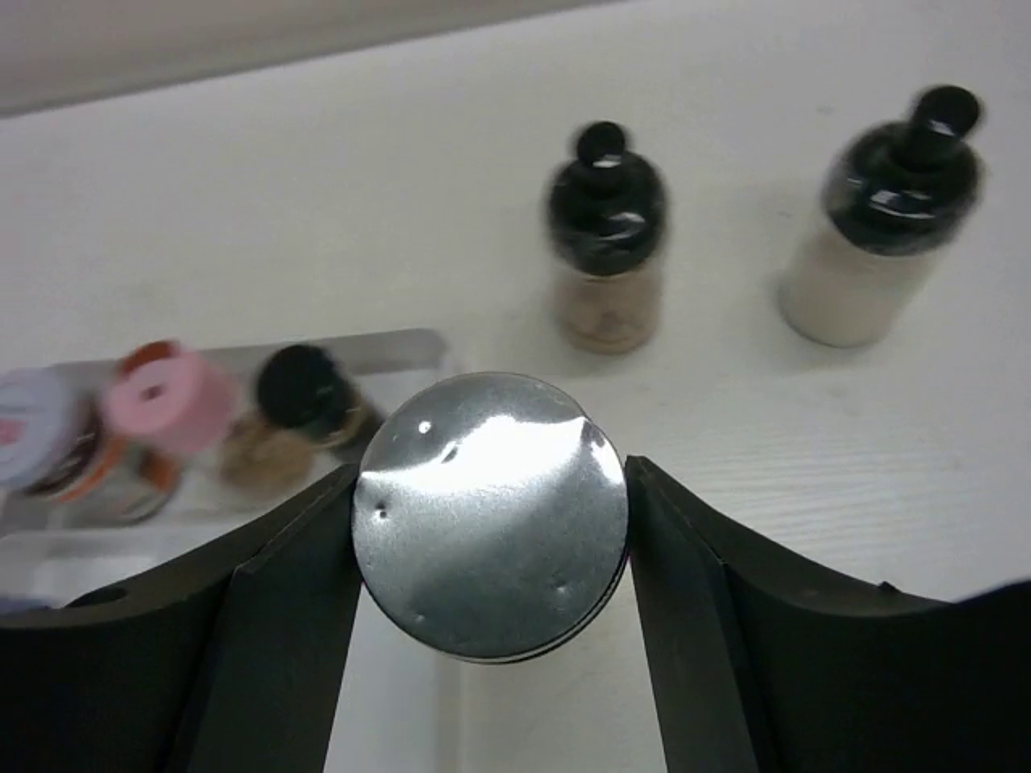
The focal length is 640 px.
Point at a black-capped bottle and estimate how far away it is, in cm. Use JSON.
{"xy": [899, 192], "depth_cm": 25.9}
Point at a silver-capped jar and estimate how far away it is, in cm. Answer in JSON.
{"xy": [492, 511], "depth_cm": 12.6}
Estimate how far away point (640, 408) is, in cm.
36.1
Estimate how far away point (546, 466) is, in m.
0.13
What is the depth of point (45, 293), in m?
0.47
